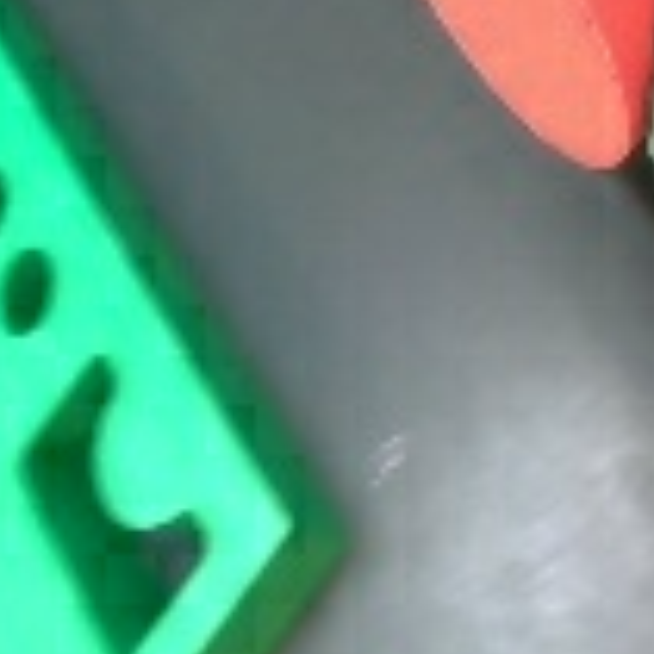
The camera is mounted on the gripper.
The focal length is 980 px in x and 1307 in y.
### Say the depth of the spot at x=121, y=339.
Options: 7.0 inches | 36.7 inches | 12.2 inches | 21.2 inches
12.2 inches

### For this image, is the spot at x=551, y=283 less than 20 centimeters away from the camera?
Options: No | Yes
No

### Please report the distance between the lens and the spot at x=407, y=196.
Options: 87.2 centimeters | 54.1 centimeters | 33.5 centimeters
33.5 centimeters

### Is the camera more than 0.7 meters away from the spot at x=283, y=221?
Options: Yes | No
No

